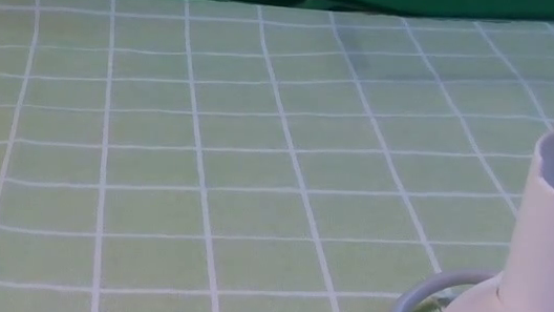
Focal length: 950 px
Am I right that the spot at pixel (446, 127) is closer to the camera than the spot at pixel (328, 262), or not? no
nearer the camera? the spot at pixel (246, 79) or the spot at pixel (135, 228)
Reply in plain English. Going with the spot at pixel (135, 228).
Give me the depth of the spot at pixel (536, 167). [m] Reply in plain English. It's 0.318 m away.
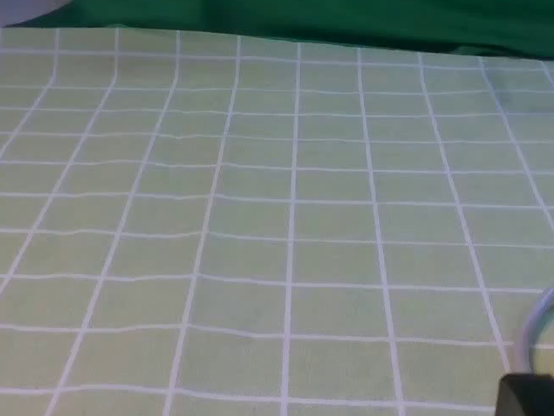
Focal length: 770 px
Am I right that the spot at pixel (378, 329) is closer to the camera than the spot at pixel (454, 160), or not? yes
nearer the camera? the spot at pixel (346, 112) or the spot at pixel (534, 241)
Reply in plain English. Going with the spot at pixel (534, 241).
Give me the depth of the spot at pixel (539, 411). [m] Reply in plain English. It's 0.103 m away.
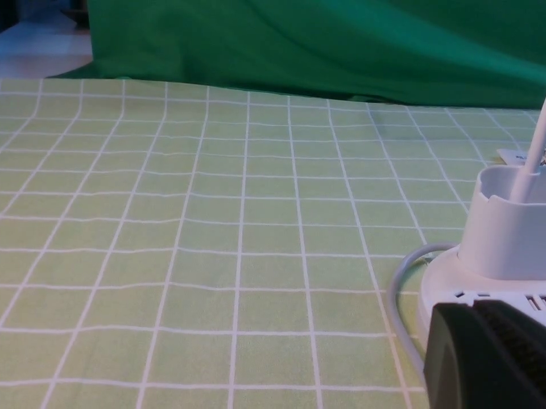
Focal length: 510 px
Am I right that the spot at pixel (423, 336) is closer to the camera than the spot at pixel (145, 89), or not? yes
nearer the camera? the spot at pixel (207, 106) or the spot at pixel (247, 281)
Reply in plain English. Going with the spot at pixel (247, 281).
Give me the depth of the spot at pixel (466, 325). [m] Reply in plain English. It's 0.103 m away.
